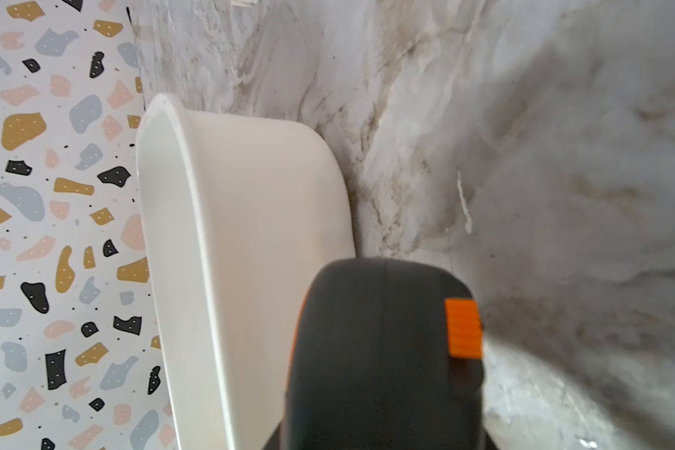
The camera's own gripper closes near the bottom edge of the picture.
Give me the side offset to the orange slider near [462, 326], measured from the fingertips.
right by 1.5 cm
